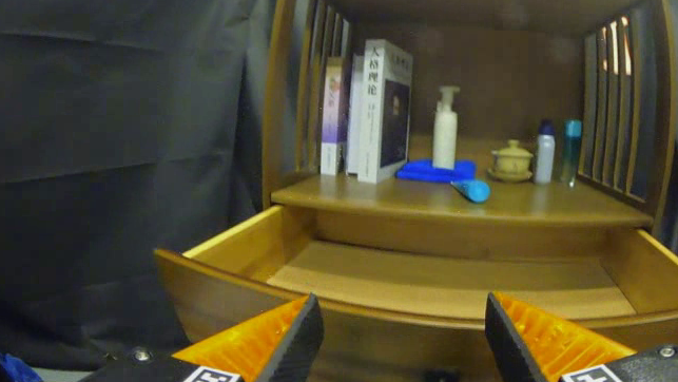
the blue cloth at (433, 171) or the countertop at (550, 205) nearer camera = the countertop
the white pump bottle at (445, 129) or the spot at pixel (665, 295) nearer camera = the spot at pixel (665, 295)
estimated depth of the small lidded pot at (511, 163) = 547 mm
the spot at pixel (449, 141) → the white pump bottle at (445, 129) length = 28 mm
